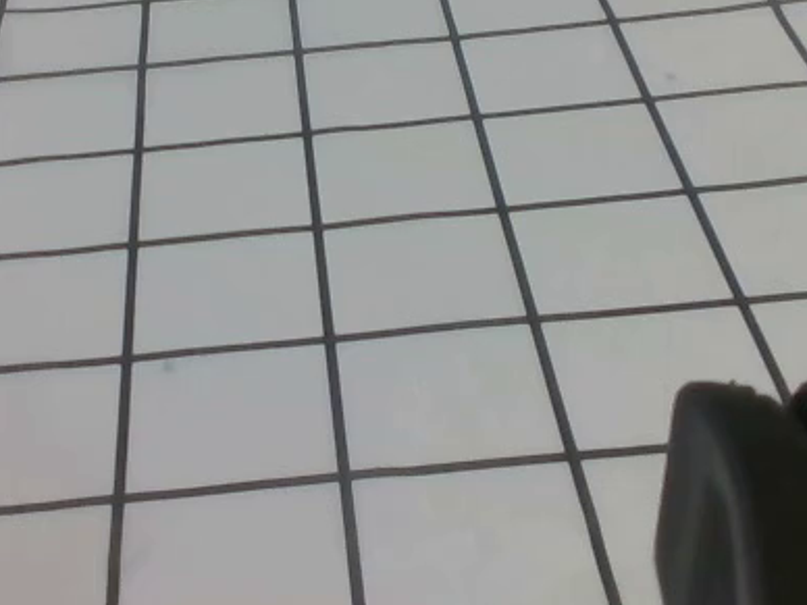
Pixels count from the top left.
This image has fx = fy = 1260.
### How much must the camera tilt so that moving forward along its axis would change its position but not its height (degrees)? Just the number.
46

